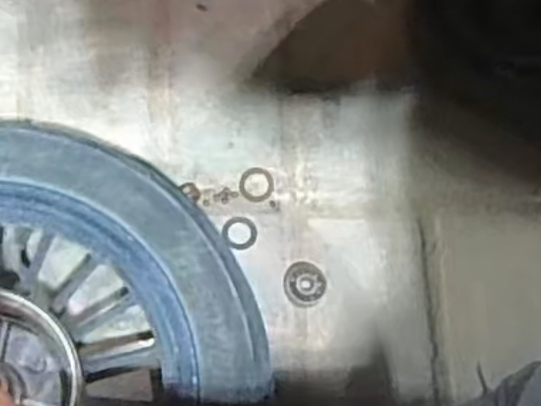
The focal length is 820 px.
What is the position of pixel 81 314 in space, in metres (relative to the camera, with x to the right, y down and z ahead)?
(-0.133, 0.079, 0.561)

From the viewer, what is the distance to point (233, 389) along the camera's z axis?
19.16 inches

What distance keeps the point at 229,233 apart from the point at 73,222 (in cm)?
12.2

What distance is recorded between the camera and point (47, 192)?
526 millimetres

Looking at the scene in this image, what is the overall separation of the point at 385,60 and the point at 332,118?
0.07 m

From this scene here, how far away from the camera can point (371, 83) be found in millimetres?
656

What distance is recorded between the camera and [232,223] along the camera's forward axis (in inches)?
23.72

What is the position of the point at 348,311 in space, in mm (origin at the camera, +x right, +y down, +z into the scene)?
(54, 78, 583)

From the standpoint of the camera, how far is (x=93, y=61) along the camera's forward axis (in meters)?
0.64

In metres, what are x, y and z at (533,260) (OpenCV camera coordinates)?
(0.188, 0.043, 0.609)

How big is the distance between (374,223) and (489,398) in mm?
173

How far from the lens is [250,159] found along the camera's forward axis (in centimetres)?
62.1

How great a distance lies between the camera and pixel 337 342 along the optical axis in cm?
57.5

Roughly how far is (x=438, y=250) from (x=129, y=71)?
0.27 m

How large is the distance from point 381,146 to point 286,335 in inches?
6.50

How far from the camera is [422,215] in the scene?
618mm

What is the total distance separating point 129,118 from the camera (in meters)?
0.63

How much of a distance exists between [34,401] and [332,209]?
0.836 ft
